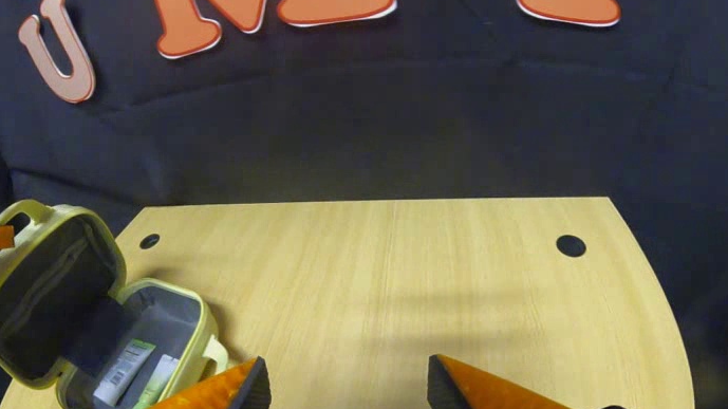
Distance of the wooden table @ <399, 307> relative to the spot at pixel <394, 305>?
0.008 m
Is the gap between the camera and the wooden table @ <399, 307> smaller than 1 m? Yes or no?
yes
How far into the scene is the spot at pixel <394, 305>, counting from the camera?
0.470 m
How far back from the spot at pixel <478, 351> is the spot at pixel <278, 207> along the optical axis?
0.321 m
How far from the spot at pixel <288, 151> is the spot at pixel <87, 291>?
0.438 m
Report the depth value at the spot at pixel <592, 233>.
0.528 m
